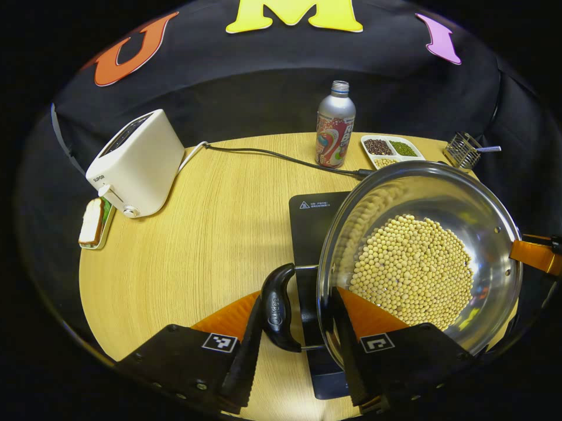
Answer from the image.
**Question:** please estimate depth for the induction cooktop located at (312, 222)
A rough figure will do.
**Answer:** about 9 inches

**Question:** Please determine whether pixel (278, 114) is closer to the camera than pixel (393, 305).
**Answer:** no

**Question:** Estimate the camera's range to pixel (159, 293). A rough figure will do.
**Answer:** about 9 inches

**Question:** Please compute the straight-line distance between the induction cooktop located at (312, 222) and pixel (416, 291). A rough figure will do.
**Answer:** about 6 inches

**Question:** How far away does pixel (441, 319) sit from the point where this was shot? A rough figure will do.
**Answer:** about 5 inches

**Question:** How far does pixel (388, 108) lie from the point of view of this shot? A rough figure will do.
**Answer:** about 16 inches

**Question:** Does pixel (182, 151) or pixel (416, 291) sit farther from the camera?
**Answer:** pixel (182, 151)

